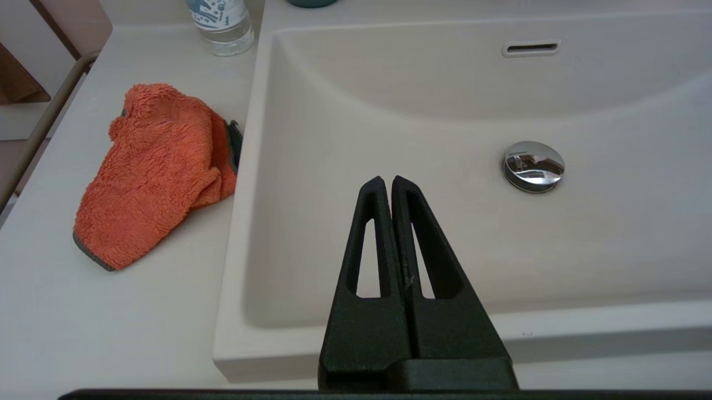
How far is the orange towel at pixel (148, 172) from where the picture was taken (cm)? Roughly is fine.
Looks like 29 centimetres.
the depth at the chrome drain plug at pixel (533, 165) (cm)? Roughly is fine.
Roughly 42 centimetres from the viewpoint.
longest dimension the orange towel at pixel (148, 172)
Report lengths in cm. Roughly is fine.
Roughly 16 centimetres.
